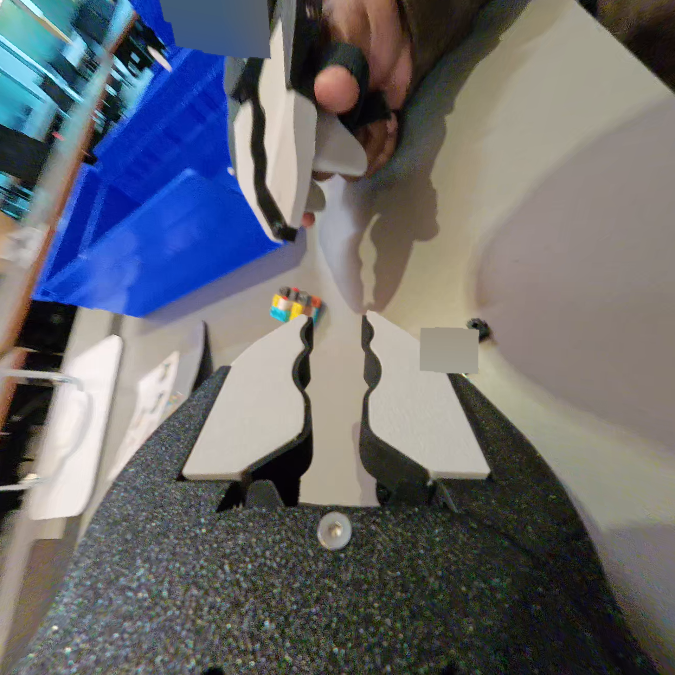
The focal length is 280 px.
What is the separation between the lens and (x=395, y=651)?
0.038 metres

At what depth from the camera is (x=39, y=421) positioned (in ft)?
4.181

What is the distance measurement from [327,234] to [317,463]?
0.187 metres

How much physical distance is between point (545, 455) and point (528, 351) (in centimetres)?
5.0

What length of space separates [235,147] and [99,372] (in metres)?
0.391

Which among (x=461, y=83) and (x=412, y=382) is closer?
(x=412, y=382)

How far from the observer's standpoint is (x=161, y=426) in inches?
2.91

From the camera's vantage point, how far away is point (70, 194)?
1.609 metres

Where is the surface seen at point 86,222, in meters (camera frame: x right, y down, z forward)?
(-0.327, -0.150, 0.368)

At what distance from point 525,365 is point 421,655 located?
141 millimetres

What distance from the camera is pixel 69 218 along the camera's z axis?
352 mm

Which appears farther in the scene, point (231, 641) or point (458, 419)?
point (458, 419)

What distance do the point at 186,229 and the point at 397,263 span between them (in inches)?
7.05

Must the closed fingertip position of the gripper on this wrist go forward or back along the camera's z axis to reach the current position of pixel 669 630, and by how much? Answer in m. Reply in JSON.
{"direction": "back", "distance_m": 0.044}

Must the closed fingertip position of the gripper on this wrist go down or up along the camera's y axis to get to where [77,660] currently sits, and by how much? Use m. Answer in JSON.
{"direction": "down", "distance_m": 0.052}

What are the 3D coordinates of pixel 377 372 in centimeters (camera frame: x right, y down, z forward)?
(1.3, 1.2, 9.4)

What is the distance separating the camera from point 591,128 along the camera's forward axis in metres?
0.162

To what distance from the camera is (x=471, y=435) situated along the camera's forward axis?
7.1cm

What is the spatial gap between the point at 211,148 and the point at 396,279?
1.110 feet

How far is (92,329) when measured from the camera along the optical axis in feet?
1.570

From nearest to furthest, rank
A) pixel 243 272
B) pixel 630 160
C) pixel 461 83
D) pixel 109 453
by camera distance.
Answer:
pixel 630 160 → pixel 461 83 → pixel 243 272 → pixel 109 453

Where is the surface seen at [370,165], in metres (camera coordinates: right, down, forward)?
(0.024, -0.129, 0.212)

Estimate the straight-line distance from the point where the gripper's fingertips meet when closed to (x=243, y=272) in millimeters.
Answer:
195

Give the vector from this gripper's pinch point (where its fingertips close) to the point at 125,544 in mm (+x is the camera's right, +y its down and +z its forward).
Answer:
(-38, 47, -93)

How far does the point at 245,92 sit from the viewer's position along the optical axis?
169mm

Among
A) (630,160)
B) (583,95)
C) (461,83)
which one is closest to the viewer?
(630,160)

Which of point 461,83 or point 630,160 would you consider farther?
point 461,83
